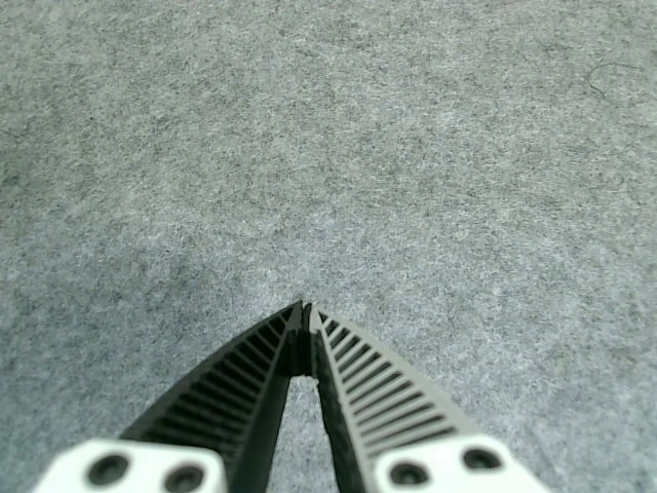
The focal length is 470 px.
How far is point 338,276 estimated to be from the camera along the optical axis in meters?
0.201

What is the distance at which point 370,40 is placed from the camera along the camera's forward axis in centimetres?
24.7

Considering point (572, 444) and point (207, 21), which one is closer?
point (572, 444)

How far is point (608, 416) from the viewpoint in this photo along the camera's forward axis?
0.184 meters

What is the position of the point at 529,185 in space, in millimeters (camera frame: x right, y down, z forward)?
(98, -27, 220)

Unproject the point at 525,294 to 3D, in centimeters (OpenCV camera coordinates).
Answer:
(8.7, 2.2, 20.0)

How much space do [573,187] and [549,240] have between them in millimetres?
32

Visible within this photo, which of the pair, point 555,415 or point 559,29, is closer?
point 555,415

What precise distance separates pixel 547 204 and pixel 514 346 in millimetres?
70

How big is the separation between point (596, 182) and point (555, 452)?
12.5 centimetres

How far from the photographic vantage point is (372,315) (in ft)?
0.639

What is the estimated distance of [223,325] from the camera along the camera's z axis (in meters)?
0.193

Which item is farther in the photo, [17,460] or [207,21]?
[207,21]

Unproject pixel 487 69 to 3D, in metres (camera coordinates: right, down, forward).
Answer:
(0.087, -0.090, 0.244)

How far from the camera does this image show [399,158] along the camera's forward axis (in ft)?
0.734

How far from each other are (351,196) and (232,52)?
9.9cm

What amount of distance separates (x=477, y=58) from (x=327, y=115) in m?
0.088

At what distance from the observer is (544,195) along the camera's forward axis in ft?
0.717

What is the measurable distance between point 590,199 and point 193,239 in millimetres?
184

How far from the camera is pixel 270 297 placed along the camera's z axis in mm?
197

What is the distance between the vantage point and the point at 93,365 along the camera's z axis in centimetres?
18.7
